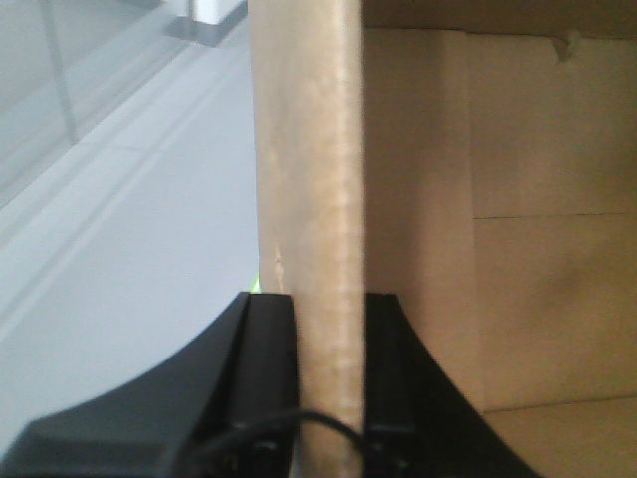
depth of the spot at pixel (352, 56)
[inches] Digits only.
3.3
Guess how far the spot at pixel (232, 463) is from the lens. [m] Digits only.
0.071
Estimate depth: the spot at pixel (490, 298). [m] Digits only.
0.331
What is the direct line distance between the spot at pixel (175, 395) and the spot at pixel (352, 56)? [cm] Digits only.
6.1
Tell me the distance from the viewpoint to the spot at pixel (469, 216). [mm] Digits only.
332
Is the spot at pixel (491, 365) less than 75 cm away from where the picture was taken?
Yes.
